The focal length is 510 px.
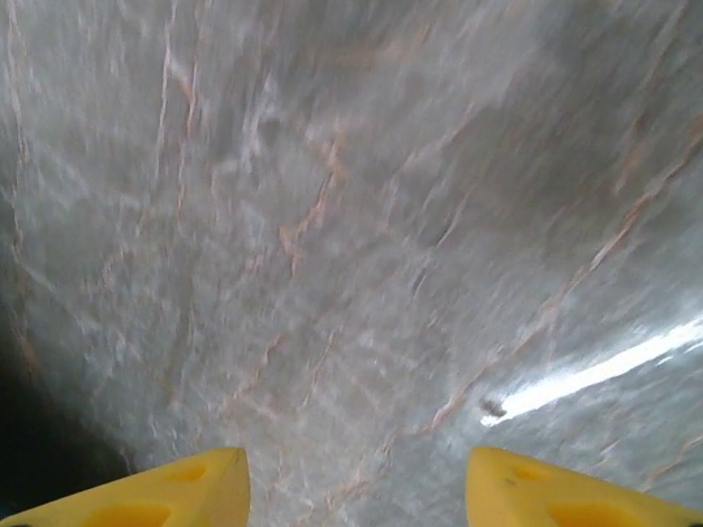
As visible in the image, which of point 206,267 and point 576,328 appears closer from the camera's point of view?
point 576,328

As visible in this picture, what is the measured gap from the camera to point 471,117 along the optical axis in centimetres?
11.2

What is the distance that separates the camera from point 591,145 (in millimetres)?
104

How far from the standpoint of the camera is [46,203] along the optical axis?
0.197 m

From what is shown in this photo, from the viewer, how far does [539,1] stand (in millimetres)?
97

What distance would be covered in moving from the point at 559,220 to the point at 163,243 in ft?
0.421

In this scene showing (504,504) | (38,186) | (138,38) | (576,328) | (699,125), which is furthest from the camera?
(38,186)

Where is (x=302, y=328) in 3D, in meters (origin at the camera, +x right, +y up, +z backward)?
(-0.016, -0.021, -0.165)

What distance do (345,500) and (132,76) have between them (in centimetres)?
16.6

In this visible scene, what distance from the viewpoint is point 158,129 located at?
15.5 centimetres

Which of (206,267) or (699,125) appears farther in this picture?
(206,267)

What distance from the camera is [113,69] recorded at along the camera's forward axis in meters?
0.152

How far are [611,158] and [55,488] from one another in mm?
383

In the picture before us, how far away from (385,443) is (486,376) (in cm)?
4.9

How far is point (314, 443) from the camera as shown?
0.189 metres

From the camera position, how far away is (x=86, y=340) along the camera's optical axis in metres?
0.230

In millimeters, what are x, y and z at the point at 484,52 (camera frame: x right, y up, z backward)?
(28, 43, -105)

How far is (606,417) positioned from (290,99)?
0.378ft

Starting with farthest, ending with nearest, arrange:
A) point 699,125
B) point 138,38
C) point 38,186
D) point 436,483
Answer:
point 38,186
point 436,483
point 138,38
point 699,125

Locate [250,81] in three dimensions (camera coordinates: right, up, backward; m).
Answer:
(-0.026, 0.047, -0.133)

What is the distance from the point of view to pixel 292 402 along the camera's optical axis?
183mm

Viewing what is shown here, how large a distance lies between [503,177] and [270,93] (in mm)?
63

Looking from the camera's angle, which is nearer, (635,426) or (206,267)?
(635,426)
